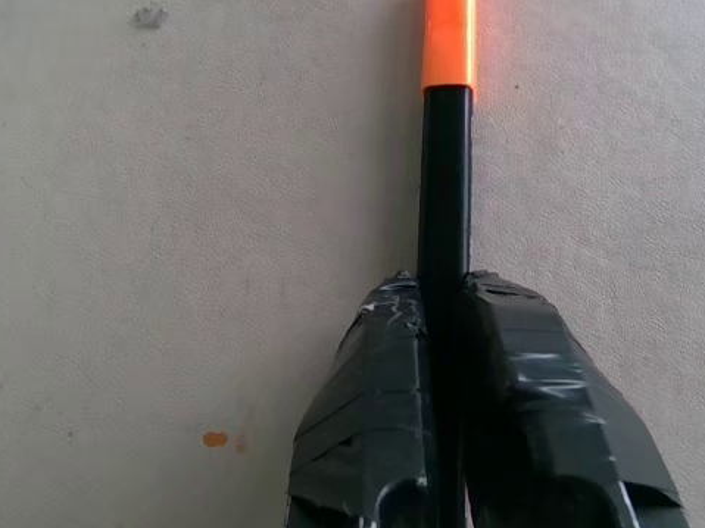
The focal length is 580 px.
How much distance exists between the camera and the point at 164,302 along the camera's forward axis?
0.375 ft

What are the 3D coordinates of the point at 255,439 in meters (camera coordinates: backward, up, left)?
(-0.107, -0.032, 0.017)

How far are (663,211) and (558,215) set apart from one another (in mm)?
19

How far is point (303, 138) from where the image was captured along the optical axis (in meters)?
0.12

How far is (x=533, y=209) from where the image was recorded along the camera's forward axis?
106 millimetres

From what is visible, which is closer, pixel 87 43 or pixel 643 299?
pixel 643 299

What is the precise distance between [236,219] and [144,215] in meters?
0.02

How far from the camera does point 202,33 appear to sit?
0.12 meters

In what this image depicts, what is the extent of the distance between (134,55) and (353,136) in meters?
0.05

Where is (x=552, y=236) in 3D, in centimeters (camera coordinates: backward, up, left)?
(-10.5, 0.5, -3.7)

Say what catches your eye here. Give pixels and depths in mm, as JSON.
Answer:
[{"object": "orange pen", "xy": [448, 172], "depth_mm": 97}]

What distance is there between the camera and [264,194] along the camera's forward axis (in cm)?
11.6

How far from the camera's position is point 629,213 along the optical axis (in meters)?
0.10

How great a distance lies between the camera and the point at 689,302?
0.326 feet

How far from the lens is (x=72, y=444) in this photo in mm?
111

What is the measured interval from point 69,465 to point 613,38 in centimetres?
13.2

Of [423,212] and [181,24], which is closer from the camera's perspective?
[423,212]
